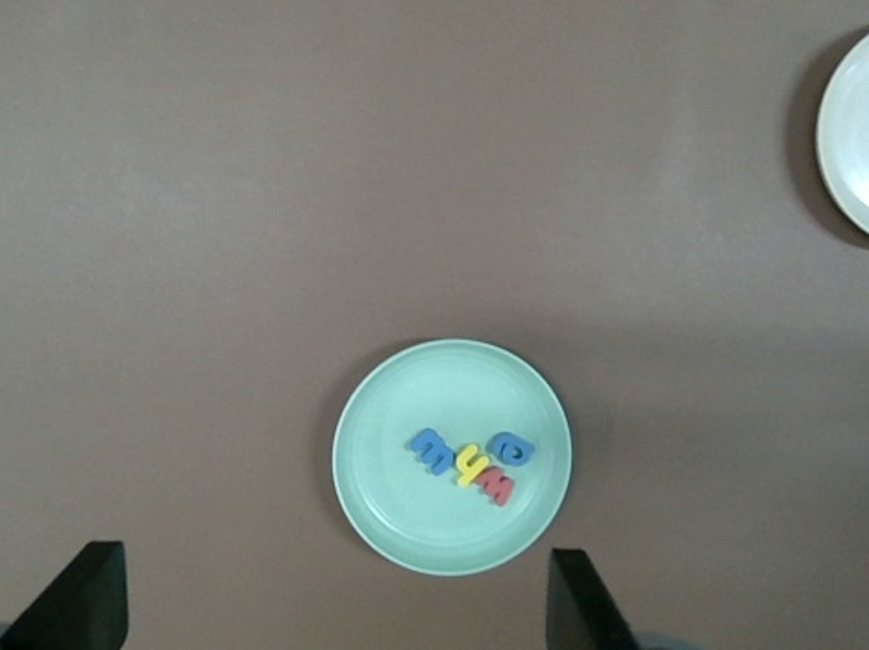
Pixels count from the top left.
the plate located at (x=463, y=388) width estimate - 19.9 centimetres.
